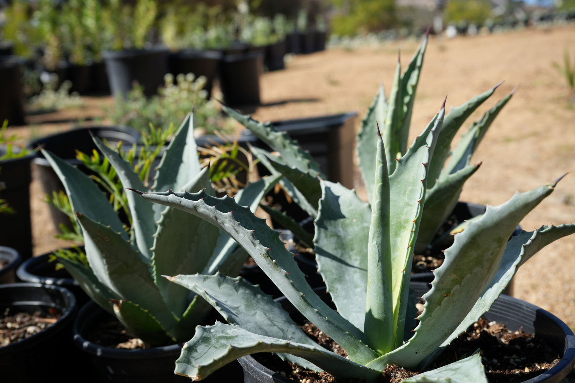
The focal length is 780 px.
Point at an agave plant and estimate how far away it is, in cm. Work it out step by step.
Location: (394, 148)
Edge pixels: (267, 167), (483, 135)
Size in pixels = sqrt((483 - 267)**2 + (167 - 135)**2) = 218 px
True size ~ 25.0 cm
Depth = focal length * true size / size in pixels = 780 * 25.0 / 218 = 89.4 cm
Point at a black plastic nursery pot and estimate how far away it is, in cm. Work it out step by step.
Location: (133, 358)
Edge pixels: (73, 337), (241, 380)
Size in pixels = sqrt((241 - 73)**2 + (380 - 337)**2) = 173 px
True size ~ 17.7 cm
Depth = focal length * true size / size in pixels = 780 * 17.7 / 173 = 79.8 cm
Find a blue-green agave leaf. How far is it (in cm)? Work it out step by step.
Location: (270, 262)
Edge pixels: (168, 191), (373, 357)
Size in pixels = sqrt((373 - 168)**2 + (357 - 191)**2) = 264 px
True size ~ 22.6 cm
Depth = focal length * true size / size in pixels = 780 * 22.6 / 264 = 66.8 cm
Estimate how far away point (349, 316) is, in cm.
71.7
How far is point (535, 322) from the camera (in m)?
0.723
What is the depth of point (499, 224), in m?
0.595
